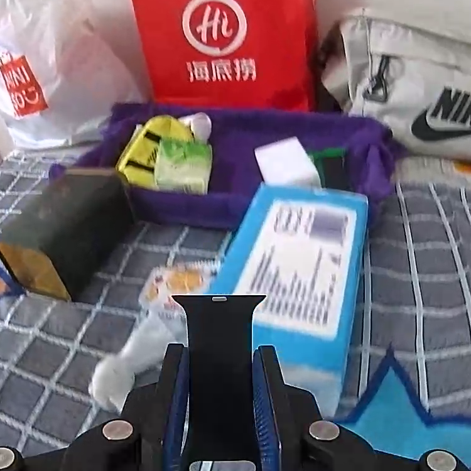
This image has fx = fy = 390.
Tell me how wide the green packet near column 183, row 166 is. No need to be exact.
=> 58 mm
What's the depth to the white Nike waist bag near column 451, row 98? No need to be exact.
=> 374 mm
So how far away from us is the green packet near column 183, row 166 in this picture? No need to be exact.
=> 389 mm
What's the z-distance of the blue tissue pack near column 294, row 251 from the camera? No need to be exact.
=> 249 mm
